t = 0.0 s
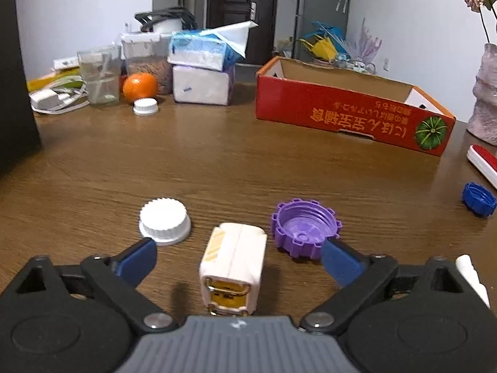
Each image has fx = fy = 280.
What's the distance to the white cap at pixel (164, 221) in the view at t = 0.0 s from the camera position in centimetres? ~20.4 cm.
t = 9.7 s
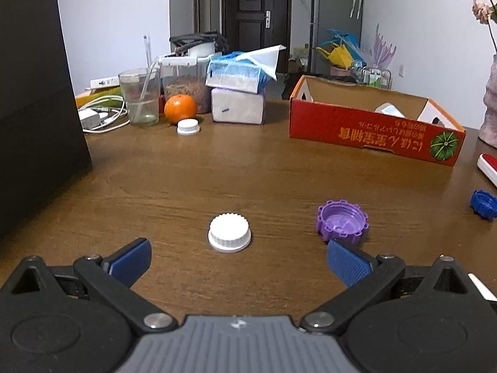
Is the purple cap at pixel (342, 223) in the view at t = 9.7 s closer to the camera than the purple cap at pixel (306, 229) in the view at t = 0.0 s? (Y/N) N.
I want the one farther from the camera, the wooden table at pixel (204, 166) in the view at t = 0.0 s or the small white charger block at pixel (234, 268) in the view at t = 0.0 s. The wooden table.
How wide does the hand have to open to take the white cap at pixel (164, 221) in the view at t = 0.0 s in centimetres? ~4.2 cm.
